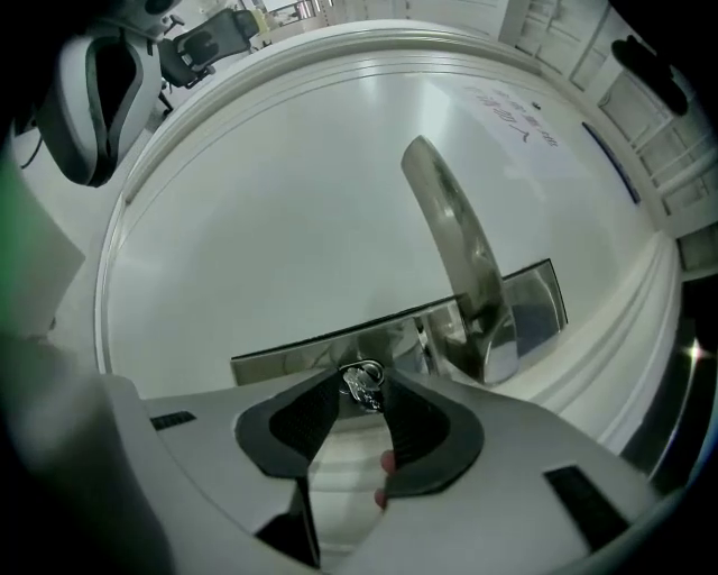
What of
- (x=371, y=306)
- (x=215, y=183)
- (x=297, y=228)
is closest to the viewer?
(x=371, y=306)

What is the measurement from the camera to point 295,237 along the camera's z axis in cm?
15.3

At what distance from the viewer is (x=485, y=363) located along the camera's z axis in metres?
0.06

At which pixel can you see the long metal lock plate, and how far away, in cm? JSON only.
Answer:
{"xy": [293, 353], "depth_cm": 12.8}

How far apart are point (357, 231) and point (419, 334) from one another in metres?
0.10

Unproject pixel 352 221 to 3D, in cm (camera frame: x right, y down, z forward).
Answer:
(-0.7, -5.8, 14.8)

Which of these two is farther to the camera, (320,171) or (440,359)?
(320,171)

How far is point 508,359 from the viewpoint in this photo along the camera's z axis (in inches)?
2.31

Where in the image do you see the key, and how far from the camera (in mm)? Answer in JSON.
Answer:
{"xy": [360, 382], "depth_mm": 124}

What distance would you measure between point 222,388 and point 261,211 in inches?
7.80

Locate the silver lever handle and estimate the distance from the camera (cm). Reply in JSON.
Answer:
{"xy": [456, 247], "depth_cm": 7.1}

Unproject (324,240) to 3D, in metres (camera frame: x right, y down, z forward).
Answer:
(-0.032, -0.040, 0.149)

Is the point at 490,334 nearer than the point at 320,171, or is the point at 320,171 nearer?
the point at 490,334

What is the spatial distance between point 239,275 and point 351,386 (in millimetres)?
153

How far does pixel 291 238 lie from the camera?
0.15 m

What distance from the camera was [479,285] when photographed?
0.06 metres

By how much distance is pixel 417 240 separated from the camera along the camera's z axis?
0.453 feet

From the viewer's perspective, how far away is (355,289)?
5.42 inches

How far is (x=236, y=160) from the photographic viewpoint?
0.19 m

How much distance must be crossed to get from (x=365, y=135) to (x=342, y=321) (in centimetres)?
21.5
